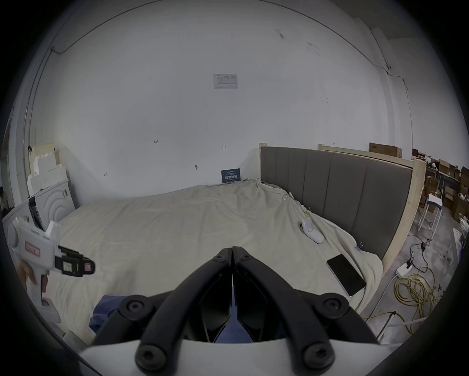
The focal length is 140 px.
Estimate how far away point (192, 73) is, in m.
0.93
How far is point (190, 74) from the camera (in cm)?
93.2
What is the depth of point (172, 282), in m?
0.32
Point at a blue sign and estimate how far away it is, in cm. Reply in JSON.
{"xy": [228, 175], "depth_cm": 129.1}
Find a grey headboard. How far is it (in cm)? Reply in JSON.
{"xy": [355, 201], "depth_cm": 35.0}
